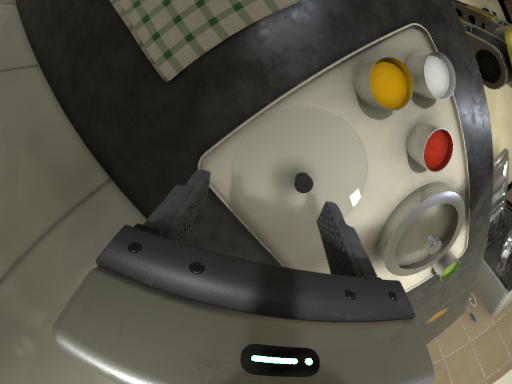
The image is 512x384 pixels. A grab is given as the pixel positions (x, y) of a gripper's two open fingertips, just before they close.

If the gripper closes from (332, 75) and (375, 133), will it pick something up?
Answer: No

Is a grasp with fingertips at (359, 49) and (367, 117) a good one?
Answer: Yes

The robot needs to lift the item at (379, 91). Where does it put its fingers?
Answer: [[373, 50], [379, 116]]

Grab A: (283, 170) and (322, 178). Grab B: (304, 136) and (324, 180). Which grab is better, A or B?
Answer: A

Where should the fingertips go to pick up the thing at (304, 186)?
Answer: [[285, 184], [318, 174]]

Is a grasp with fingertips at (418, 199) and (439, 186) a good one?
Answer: No

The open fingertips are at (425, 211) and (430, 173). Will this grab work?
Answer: Yes

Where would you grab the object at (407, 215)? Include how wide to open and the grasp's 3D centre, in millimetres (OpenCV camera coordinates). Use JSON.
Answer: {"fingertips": [[381, 267], [398, 253]], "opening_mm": 43, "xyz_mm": [250, 129, 322]}

